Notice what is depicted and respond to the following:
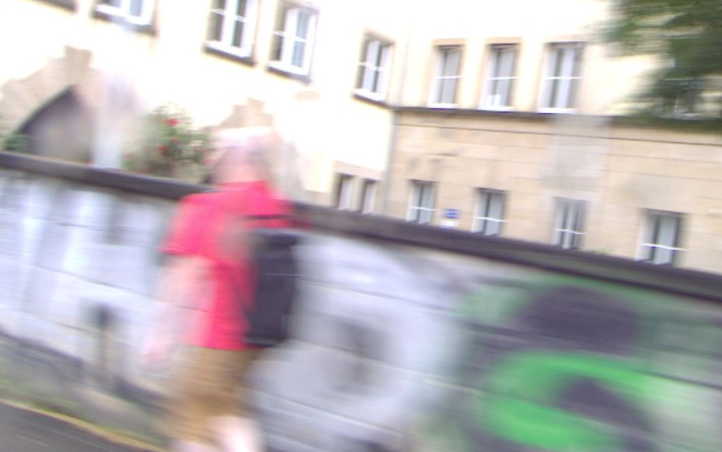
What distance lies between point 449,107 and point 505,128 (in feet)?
8.71

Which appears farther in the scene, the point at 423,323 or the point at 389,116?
the point at 389,116

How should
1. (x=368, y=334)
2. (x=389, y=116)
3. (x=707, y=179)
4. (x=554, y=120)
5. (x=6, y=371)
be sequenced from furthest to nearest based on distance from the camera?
(x=389, y=116)
(x=554, y=120)
(x=707, y=179)
(x=6, y=371)
(x=368, y=334)

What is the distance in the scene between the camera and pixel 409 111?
24.1 m

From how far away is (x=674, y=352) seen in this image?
3.10 m

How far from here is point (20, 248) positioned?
593 cm

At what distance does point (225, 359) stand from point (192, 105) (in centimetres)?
1762

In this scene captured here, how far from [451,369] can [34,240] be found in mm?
3396

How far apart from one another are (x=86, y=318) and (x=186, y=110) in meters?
15.3

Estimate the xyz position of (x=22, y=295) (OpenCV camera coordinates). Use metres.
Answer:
(-2.27, 0.47, 5.88)

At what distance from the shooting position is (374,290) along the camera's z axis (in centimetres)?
406

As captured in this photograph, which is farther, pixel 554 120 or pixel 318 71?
pixel 554 120

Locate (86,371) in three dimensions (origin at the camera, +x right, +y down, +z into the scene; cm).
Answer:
(-172, 90, 539)

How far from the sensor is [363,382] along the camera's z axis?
4074 mm

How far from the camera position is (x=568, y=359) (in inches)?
132

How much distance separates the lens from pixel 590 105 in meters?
4.05

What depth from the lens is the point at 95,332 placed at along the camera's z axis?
5354 mm

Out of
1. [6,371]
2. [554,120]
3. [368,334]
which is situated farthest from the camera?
[554,120]

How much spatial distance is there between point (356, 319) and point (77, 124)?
19.6 m

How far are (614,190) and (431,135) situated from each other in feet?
21.5

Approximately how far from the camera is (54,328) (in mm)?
5643

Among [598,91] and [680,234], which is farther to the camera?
[680,234]

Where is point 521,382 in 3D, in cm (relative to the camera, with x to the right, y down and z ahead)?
(73, 69, 352)
